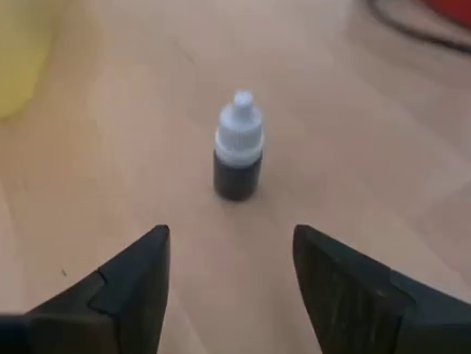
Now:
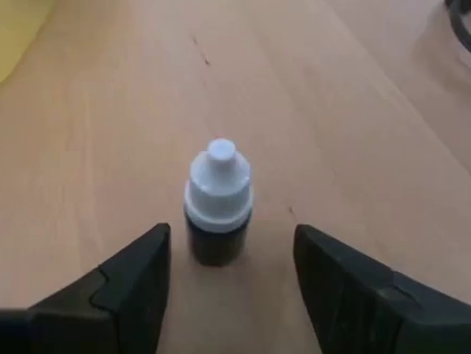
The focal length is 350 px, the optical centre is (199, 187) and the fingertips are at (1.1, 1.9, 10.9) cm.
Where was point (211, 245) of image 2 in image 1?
[235, 179]
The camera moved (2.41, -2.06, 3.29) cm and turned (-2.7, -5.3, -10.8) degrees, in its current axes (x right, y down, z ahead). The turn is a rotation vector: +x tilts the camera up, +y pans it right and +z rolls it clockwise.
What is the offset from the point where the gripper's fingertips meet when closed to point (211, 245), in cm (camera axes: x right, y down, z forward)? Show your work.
Match in image 1: (235, 179)
Lens distortion: small
With the camera's turn undone = (235, 179) rotated by (2.7, 5.3, 10.8) degrees = (270, 172)
Shift in y = 172 - 245 = -73 px
Pixels from centre = 172 - 187 = -15 px
Depth = (focal length * move down - pixels from centre * move ahead) / shift = (350 * (-2.06) - (-15) * 3.29) / (-73) = (-721 - (-49.35)) / (-73) = -671.65 / (-73) = 9.2 cm
Right of the camera = (x - centre x) * depth / focal length = (211 - 199) * 9.2 / 350 = 0.3 cm
Down from the camera = (y - centre y) * depth / focal length = (245 - 187) * 9.2 / 350 = 1.5 cm
Offset = (right, down, depth) - fingertips = (0.3, 1.5, 9.2) - (1.1, 1.9, 10.9) = (-0.8, -0.4, -1.7) cm
If I closed now, would that point be between the fingertips? yes
